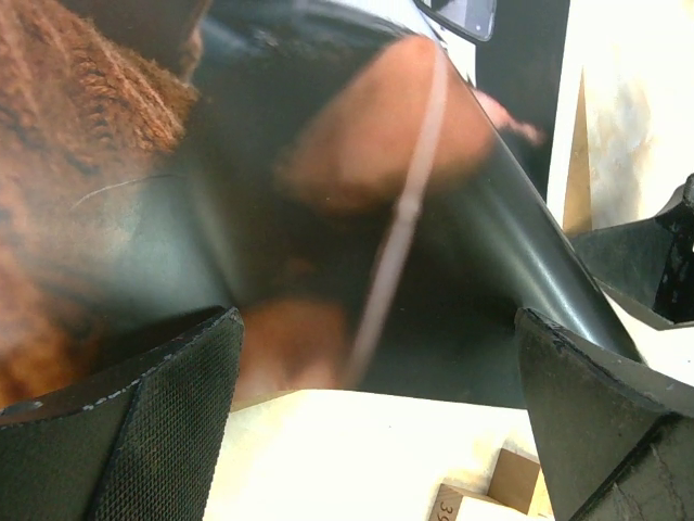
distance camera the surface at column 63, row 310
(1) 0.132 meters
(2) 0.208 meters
(1) 0.132 meters
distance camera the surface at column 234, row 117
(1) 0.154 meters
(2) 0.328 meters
(1) 0.154 meters
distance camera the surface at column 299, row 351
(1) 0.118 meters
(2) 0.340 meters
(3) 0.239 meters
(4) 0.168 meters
(4) 0.168 meters
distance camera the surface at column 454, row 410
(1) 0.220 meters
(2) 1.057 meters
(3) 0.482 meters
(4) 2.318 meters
(1) 0.220 meters
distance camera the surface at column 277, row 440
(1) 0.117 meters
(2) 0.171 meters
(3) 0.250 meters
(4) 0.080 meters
(2) 0.171 meters
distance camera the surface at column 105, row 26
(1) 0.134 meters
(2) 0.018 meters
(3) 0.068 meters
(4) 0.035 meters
(1) 0.134 meters
